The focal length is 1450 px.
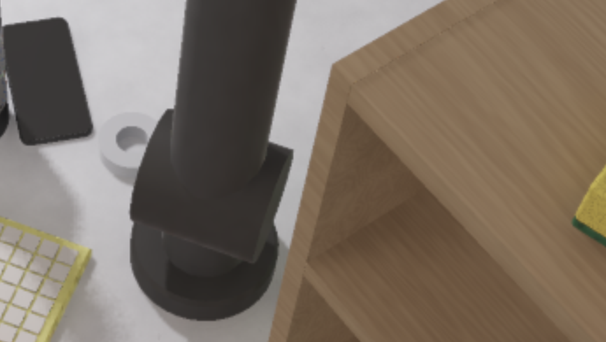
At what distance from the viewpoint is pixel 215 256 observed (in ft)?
4.21

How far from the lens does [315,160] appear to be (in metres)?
0.84

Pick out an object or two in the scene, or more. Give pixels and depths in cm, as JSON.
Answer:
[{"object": "phone", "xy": [44, 81], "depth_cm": 144.2}]

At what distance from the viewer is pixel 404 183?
3.045 ft

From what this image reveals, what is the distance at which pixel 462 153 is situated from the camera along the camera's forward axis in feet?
2.45

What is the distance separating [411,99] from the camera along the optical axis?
0.76 metres

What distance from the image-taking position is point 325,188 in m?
0.85

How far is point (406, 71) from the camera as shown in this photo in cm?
77.3

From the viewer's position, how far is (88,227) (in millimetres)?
1365
